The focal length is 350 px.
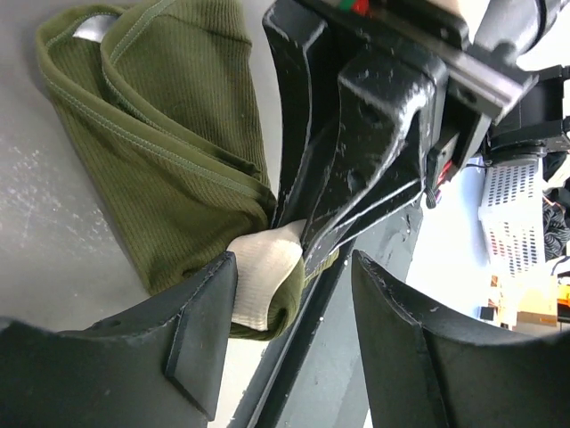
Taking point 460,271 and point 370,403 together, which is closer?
point 370,403

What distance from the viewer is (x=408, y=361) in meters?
0.072

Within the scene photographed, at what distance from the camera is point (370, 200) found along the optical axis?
15.1 centimetres

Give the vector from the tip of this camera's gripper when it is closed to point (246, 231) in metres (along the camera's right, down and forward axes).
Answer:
(-0.022, -0.011, 0.019)

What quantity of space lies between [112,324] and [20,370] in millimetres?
36

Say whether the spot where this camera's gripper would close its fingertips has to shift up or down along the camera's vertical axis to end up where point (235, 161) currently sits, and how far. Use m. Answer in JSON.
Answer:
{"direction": "up", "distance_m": 0.045}

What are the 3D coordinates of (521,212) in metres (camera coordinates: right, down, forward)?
(0.433, -0.004, 0.642)

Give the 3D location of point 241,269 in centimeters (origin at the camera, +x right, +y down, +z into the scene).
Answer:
(-2.0, 2.3, 14.8)

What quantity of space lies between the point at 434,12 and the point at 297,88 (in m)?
0.047

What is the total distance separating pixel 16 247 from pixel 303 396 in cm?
19.7

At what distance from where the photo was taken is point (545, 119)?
1.049 feet

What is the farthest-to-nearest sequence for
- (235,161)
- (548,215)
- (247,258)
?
(548,215)
(235,161)
(247,258)

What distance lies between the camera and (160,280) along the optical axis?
0.152 meters

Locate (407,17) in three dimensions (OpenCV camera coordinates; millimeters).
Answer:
(31, -52, 90)

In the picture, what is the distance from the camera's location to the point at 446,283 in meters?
0.526

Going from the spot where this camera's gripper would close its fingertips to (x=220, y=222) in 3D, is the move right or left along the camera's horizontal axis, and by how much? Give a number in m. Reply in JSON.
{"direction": "left", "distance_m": 0.034}

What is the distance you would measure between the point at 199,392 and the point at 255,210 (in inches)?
3.38

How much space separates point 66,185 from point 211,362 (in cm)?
8.4

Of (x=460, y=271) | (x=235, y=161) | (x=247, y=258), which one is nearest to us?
(x=247, y=258)

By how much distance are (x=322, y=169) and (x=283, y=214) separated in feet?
0.091

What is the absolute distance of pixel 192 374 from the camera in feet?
0.286

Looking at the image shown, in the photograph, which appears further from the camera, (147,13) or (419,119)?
(147,13)

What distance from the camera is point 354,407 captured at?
288 millimetres

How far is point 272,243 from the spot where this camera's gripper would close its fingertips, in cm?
1.1

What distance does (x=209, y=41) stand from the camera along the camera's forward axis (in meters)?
0.168

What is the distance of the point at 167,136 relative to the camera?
0.136 meters

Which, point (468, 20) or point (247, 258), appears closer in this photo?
point (468, 20)
